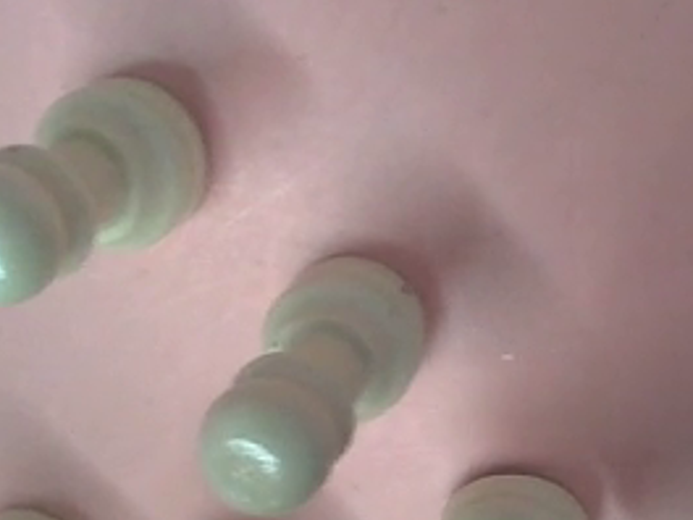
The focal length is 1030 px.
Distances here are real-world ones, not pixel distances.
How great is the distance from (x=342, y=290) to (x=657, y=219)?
0.030 m

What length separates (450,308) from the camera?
0.102 m

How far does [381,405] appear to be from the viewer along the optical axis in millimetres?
99

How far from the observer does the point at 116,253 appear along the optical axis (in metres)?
0.112

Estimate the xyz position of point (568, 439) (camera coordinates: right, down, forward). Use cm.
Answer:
(2.3, 1.8, 10.3)

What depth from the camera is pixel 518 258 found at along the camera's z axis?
9.8 centimetres

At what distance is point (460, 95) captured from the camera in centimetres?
9.4

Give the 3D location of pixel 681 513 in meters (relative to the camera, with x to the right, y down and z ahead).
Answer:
(0.034, 0.026, 0.101)

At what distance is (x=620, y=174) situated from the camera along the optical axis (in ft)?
0.300

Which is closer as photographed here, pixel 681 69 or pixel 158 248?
pixel 681 69

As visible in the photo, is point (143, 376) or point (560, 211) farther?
point (143, 376)

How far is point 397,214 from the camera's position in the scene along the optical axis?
0.328 feet

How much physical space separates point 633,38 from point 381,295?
3.3 cm

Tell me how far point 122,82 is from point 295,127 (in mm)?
17

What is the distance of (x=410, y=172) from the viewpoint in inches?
3.86

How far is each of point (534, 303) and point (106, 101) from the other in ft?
0.145

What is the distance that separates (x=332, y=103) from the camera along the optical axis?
98mm

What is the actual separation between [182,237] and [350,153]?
0.021 meters

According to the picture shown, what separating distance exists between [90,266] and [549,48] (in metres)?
0.054

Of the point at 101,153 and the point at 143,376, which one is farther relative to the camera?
the point at 143,376

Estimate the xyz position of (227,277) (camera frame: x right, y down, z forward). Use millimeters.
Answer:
(-12, 2, 109)
